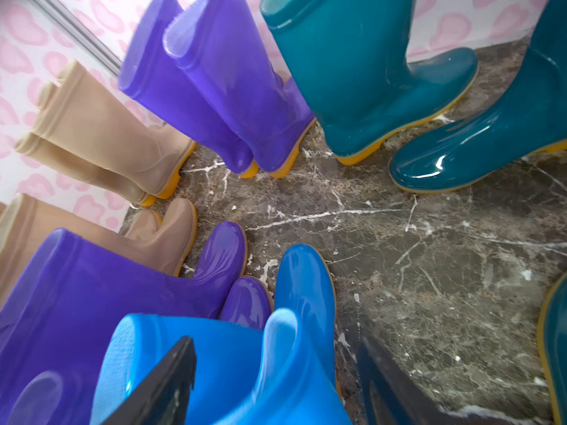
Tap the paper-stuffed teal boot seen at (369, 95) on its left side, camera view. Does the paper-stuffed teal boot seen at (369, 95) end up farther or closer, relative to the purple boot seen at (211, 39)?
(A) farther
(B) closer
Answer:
A
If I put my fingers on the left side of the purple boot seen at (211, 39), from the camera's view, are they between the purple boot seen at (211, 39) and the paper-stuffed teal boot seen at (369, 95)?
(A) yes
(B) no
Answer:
B
